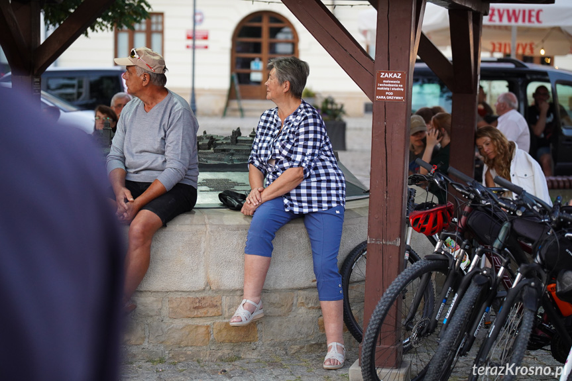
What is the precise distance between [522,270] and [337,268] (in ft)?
4.06

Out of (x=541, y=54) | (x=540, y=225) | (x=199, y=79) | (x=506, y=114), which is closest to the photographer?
(x=540, y=225)

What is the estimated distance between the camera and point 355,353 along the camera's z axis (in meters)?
4.69

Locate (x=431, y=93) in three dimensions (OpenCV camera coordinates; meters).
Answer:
(2.18, -1.45, 10.84)

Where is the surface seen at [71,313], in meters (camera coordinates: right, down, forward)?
(-0.31, 0.18, 1.06)

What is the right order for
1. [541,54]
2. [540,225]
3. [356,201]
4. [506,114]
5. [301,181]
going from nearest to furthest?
[540,225] → [301,181] → [356,201] → [506,114] → [541,54]

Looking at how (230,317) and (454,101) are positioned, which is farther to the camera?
(454,101)

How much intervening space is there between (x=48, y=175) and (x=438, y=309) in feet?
9.72

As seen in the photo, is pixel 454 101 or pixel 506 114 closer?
pixel 454 101

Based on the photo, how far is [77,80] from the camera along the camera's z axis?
13.4m

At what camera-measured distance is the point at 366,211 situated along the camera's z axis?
192 inches

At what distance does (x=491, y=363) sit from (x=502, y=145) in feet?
7.73

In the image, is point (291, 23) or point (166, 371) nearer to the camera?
point (166, 371)

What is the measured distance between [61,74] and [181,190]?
393 inches

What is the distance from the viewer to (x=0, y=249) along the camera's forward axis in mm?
984

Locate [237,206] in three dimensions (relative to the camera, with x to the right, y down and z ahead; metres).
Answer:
(-0.31, 0.10, 4.65)

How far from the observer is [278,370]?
4.31 meters

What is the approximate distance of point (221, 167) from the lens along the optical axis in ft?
19.0

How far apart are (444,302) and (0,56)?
9.86 ft

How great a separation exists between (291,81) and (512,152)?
202 cm

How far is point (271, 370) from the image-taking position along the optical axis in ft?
14.2

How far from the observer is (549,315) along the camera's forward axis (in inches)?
145

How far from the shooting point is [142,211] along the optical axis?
4172 mm
